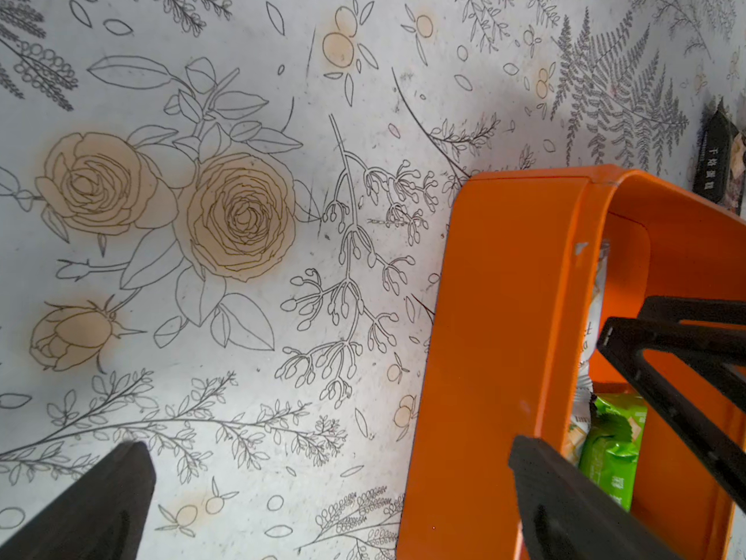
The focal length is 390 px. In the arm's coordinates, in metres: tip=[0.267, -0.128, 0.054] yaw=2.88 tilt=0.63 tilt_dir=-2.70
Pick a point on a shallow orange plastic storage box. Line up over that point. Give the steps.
Shallow orange plastic storage box: pixel (530, 220)
Where the gripper would land: (256, 379)
Offset right in the picture ≈ 0.090 m
Offset up in the picture ≈ 0.052 m
Picture right, in the arm's axes = (cos(yaw), sin(yaw)) = (cos(2.88), sin(2.88)) = (-0.966, 0.259)
Picture up, in the arm's axes = (-sin(yaw), cos(yaw)) = (-0.259, -0.966)
Move = offset right × picture right + offset up × picture up = 0.090 × (-0.966, 0.259) + 0.052 × (-0.259, -0.966) = (-0.100, -0.027) m
Target = tip + move = (0.267, -0.128) + (-0.100, -0.027) = (0.167, -0.155) m
Length of the move = √((-0.100)² + (-0.027)²) = 0.104 m
Lined up already (within 0.02 m)? 0.104 ≥ 0.02, so no
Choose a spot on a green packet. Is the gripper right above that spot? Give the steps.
Green packet: pixel (610, 453)
Where the gripper would land: (256, 379)
Offset right in the picture ≈ 0.170 m
Offset up in the picture ≈ -0.058 m
Picture right, in the arm's axes = (cos(yaw), sin(yaw)) = (cos(2.88), sin(2.88)) = (-0.966, 0.259)
Picture up, in the arm's axes = (-sin(yaw), cos(yaw)) = (-0.259, -0.966)
Move = offset right × picture right + offset up × picture up = 0.170 × (-0.966, 0.259) + (-0.058) × (-0.259, -0.966) = (-0.149, 0.100) m
Target = tip + move = (0.267, -0.128) + (-0.149, 0.100) = (0.118, -0.028) m
Length of the move = √((-0.149)² + 0.100²) = 0.179 m
Lined up (within 0.02 m)? 0.179 ≥ 0.02, so no
